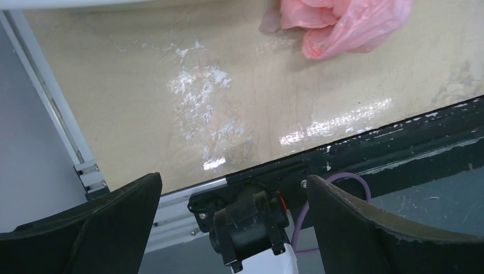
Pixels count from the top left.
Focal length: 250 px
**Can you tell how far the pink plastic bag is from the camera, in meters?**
about 0.253m

